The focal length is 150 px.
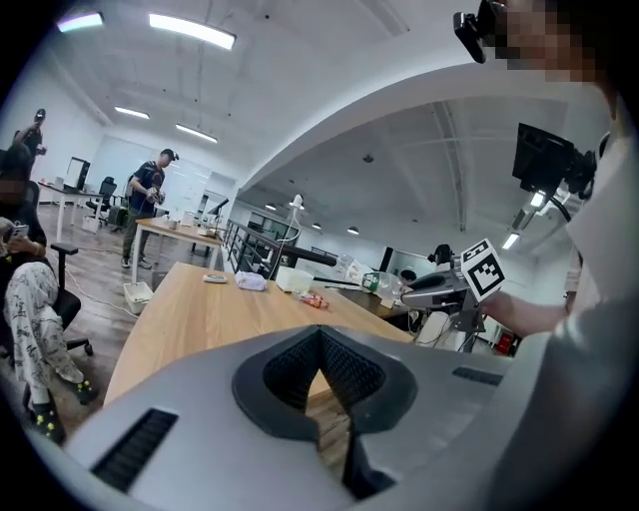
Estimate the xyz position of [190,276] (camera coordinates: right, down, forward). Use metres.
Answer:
(-0.589, 0.121, 0.572)

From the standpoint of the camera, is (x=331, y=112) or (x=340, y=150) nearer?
(x=331, y=112)

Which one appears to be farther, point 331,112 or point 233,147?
point 233,147

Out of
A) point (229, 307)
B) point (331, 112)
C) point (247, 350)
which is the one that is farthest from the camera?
point (331, 112)

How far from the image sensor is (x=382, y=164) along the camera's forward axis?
9.524ft

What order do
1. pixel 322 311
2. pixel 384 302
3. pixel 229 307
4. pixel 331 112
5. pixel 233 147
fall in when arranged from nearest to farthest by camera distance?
pixel 229 307 → pixel 322 311 → pixel 331 112 → pixel 384 302 → pixel 233 147

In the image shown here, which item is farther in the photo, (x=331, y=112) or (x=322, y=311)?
(x=331, y=112)

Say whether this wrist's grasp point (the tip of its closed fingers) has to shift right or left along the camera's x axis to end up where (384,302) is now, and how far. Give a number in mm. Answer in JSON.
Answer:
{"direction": "right", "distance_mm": 659}

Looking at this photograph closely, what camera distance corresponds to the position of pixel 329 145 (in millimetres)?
2869

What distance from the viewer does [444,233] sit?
4136 millimetres

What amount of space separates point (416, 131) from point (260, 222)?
607.2cm

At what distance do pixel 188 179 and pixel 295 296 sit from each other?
17.221 feet

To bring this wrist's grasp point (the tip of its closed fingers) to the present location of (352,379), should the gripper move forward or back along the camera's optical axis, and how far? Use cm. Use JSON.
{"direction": "back", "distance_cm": 4.2}

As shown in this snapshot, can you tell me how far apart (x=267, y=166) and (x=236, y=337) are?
9.056ft

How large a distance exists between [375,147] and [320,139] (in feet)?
6.09

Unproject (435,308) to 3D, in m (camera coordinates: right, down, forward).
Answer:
(0.222, 0.109, 0.229)

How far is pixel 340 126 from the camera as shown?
1.08 metres

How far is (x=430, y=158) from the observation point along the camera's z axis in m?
2.13

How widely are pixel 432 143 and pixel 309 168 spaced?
3.10 metres

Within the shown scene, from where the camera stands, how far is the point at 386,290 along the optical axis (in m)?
0.27

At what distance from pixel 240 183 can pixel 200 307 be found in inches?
208.13

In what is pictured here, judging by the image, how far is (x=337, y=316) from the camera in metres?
0.77

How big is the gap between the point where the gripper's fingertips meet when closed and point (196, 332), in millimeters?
418

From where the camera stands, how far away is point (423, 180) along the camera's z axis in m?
2.80

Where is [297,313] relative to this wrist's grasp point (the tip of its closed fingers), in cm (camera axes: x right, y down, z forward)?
(-10.0, 23.4, 54.3)

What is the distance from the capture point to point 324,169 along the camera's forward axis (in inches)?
150.44

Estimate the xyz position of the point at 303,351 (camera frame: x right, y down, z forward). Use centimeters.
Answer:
(-0.9, 6.3, 8.3)
